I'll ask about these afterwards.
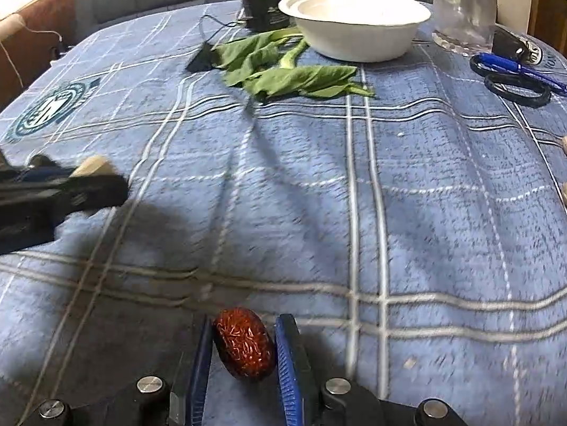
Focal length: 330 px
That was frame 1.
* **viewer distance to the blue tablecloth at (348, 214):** 160 millimetres.
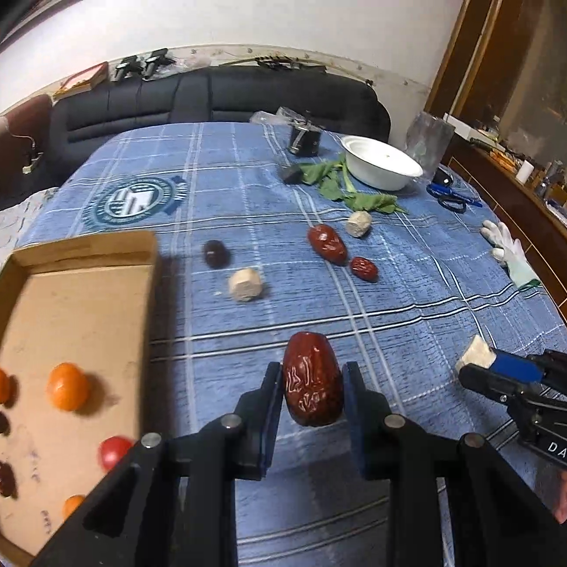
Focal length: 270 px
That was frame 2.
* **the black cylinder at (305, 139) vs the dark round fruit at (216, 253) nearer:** The dark round fruit.
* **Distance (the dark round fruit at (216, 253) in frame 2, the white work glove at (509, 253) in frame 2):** 431 millimetres.
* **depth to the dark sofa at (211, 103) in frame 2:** 876 millimetres.
